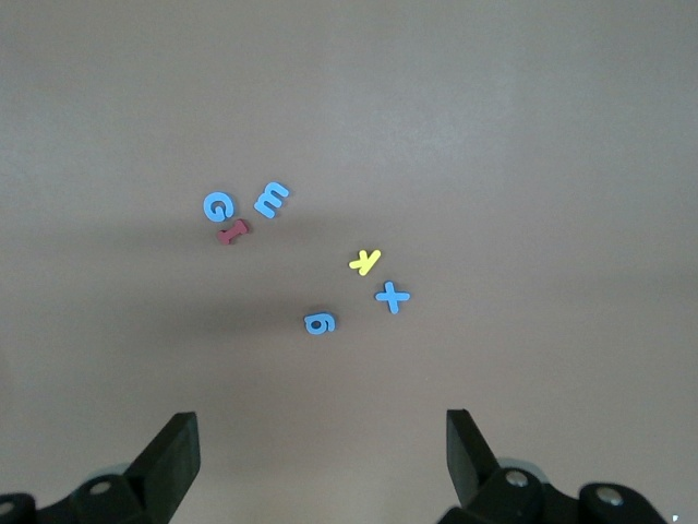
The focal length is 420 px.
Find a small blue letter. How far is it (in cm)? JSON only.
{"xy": [319, 322], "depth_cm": 48.5}
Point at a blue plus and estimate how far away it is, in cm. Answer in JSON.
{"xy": [394, 297], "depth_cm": 47.4}
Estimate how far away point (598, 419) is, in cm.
51.9
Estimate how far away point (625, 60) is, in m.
0.431
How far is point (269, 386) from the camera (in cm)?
50.3
